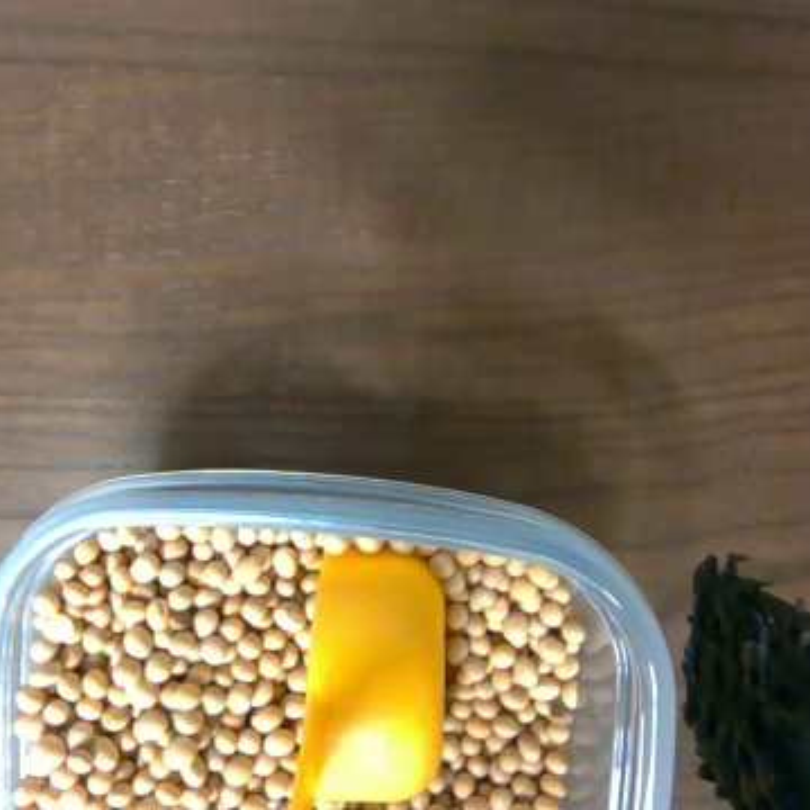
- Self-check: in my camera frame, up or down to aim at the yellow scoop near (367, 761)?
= down
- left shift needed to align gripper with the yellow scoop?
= No
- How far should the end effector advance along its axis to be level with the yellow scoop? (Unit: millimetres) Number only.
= 42
